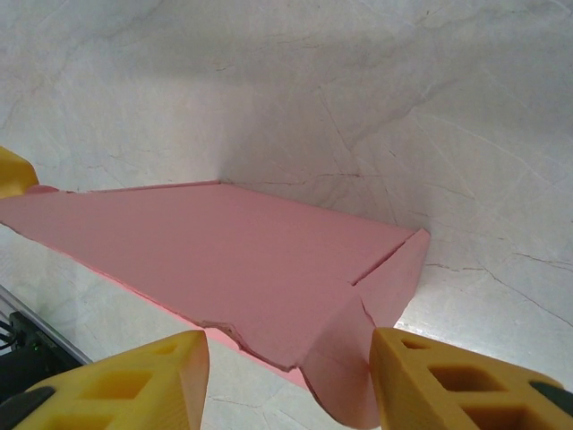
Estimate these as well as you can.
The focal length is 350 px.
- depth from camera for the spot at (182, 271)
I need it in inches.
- 4.2 inches
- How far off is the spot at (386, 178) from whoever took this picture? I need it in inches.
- 7.8 inches
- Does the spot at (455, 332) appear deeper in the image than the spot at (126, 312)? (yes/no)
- no
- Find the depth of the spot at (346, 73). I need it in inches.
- 7.9 inches
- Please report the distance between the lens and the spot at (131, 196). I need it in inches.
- 7.2 inches
